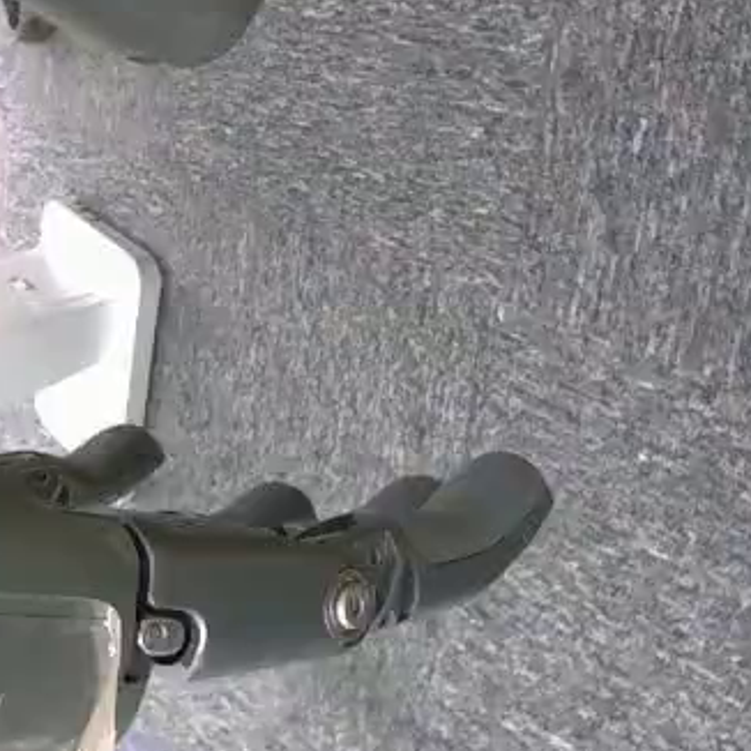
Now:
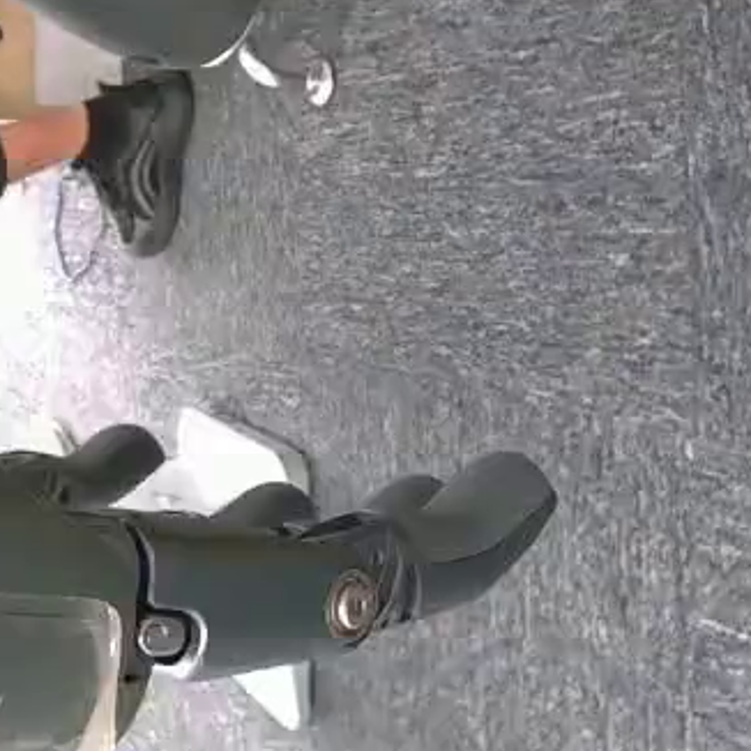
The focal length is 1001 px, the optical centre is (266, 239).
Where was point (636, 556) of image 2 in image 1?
[439, 396]
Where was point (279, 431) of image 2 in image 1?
[139, 236]
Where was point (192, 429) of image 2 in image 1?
[55, 221]
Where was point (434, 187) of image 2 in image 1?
[318, 29]
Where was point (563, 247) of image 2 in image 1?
[427, 110]
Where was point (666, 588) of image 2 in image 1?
[459, 426]
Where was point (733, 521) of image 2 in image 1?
[525, 379]
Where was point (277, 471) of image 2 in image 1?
[134, 275]
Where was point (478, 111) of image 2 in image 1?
out of view
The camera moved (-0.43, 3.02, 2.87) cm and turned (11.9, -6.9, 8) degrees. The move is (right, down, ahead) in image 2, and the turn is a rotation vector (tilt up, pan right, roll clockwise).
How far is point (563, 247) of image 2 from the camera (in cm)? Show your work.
In image 1: (427, 110)
Lens distortion: small
Corrected for the turn = (427, 110) rotated by (-11.9, 6.9, -8) degrees = (547, 288)
Disparity in y = 288 - 247 = 41 px
Pixels from centre = 288 - 239 = 49 px
Depth = (focal length · move down - pixels from centre · move ahead) / disparity = (1001 · 3.02 - 49 · 2.87) / 41 = (3023.02 - 140.63) / 41 = 2882.39 / 41 = 70.3 cm
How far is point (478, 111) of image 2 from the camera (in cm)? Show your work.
In image 1: out of view, so can't triangulate
Depth ≈ 78.1 cm
